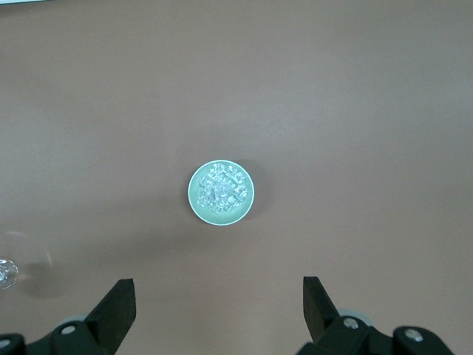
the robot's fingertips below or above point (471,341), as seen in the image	above
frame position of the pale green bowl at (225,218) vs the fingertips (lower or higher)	higher
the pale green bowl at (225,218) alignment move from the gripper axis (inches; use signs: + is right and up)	-0.5, -2.9
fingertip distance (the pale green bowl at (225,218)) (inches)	17.3
